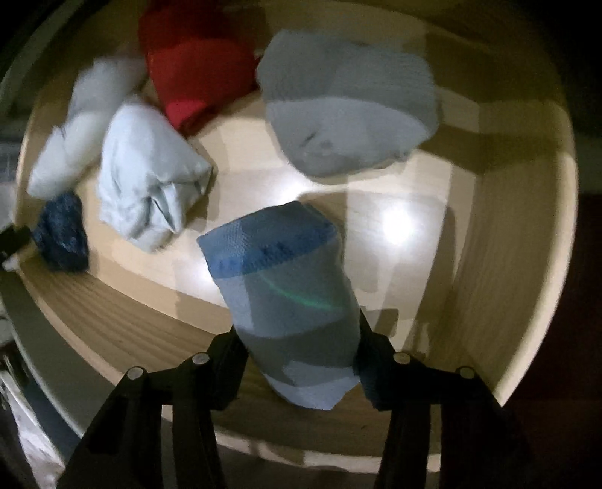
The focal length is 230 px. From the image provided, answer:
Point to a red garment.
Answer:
(196, 60)

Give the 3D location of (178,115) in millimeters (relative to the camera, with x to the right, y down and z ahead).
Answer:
(-76, -88, 112)

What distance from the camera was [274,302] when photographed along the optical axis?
0.079 meters

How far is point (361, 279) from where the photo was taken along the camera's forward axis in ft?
0.441

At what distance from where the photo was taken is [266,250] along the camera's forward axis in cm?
7.4

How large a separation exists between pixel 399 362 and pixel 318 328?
0.112 feet

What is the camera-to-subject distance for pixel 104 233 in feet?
0.543

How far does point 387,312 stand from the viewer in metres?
0.135

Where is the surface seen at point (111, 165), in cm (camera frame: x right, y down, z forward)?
(-12.2, -5.8, 10.5)

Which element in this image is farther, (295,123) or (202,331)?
(202,331)

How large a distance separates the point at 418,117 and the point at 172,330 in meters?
0.209

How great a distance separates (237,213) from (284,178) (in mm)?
37

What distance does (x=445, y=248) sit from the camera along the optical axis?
121 mm

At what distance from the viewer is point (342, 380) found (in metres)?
0.089

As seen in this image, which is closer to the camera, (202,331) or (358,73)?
(358,73)

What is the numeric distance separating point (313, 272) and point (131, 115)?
153 mm

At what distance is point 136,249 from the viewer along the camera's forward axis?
0.527 feet

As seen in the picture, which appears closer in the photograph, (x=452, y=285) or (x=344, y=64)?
(x=344, y=64)

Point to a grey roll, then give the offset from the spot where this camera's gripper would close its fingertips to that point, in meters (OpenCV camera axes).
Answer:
[346,109], offset (0.021, -0.102, -0.041)
